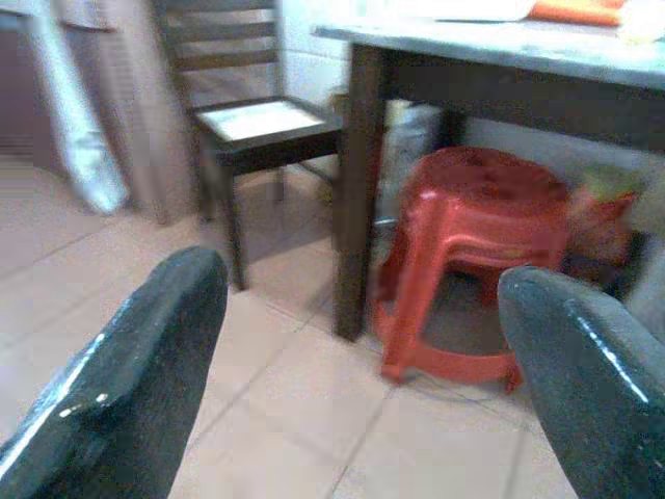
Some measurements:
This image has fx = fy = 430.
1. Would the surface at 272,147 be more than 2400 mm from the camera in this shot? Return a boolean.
False
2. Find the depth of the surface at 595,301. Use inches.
3.0 in
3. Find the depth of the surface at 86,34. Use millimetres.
1109 mm
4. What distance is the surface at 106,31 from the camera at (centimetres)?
107.4 cm
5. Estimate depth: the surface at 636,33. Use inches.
24.7 in
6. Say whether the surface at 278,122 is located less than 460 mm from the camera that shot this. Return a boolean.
False
